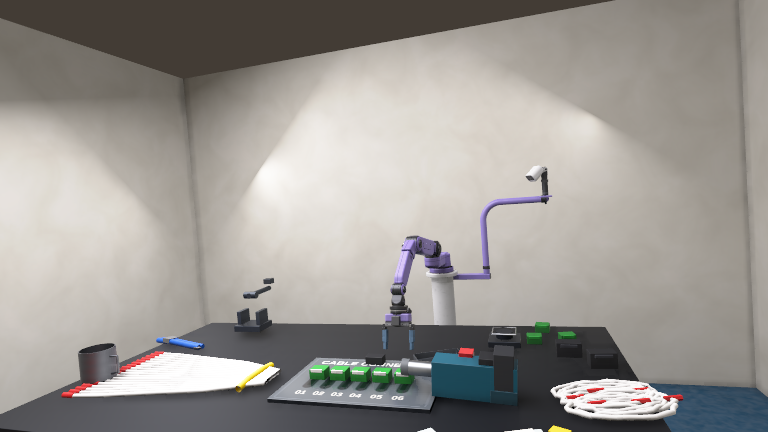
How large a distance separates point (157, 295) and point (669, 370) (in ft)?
12.492

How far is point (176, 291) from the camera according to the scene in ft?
12.401

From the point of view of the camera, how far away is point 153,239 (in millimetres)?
3577

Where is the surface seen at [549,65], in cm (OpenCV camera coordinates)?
(115.9, -105.4, 312.9)

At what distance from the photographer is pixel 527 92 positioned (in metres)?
3.180

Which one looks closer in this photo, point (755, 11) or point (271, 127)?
point (755, 11)

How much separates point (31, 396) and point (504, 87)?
360.5 centimetres

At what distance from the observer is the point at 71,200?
2.942 m

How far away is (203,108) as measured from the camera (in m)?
3.966

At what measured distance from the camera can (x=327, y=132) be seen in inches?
143.22

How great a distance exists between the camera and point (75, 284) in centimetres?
293.3

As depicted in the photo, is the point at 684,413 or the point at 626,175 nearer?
the point at 684,413

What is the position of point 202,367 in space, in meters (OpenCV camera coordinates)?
(-0.740, 0.617, 1.821)

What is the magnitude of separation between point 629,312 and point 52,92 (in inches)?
160.78

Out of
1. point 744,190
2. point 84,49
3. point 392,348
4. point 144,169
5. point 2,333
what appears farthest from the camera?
point 144,169

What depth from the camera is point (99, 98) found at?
10.457 ft

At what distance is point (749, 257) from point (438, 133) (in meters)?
2.180

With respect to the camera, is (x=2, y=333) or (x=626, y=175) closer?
(x=2, y=333)

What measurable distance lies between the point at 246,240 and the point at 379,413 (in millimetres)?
2852

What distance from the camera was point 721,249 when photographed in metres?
2.893

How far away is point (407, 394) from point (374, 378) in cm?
15.6

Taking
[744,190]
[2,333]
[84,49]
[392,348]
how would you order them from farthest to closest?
[84,49] > [744,190] > [2,333] > [392,348]

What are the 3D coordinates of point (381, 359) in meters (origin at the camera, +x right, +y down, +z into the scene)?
(-0.010, 0.547, 1.704)
